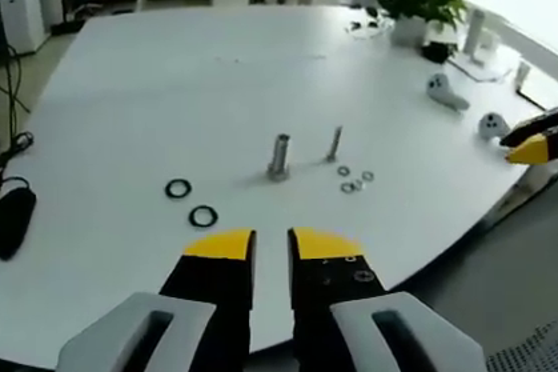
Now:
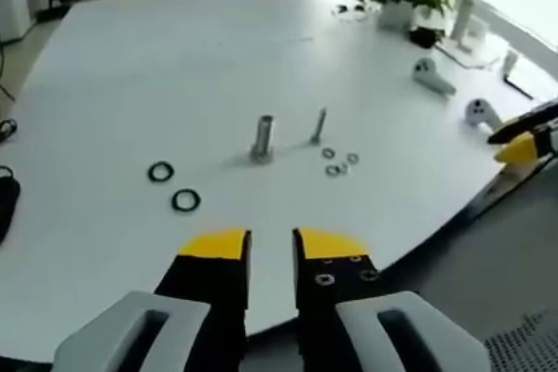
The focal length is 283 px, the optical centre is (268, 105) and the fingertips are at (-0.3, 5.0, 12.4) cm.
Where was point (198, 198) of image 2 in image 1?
[215, 215]
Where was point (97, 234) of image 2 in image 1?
[113, 247]
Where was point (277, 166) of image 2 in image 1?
[294, 183]
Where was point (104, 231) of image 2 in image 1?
[120, 244]
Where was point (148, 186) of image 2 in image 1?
[165, 202]
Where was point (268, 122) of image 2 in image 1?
[284, 140]
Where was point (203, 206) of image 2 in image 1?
[220, 222]
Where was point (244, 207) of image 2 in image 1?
[260, 223]
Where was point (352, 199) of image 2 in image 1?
[368, 216]
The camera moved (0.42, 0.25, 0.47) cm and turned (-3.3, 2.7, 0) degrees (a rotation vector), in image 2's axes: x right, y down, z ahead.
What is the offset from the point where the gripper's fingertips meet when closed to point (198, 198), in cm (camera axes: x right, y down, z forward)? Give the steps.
Same point in image 1: (215, 215)
Lens distortion: small
Without the rotation = (215, 215) rotated by (3.3, -2.7, 0) degrees = (202, 198)
Parallax in x = 202 - 198 = 4 px, too small to triangulate
Depth ≈ 31.8 cm
Right of the camera ≈ -8.3 cm
Down from the camera ≈ 11.1 cm
Offset = (right, down, depth) - fingertips = (-8.3, 11.1, 31.8) - (-0.3, 5.0, 12.4) = (-8.0, 6.1, 19.4) cm
Between the fingers? no
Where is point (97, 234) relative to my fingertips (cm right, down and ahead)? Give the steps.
Same point in image 1: (113, 247)
Lens distortion: too large to triangulate
Depth ≈ 25.3 cm
Right of the camera ≈ -19.3 cm
Down from the camera ≈ 14.5 cm
Offset = (right, down, depth) - fingertips = (-19.3, 14.5, 25.3) - (-0.3, 5.0, 12.4) = (-19.0, 9.5, 12.9) cm
Between the fingers? no
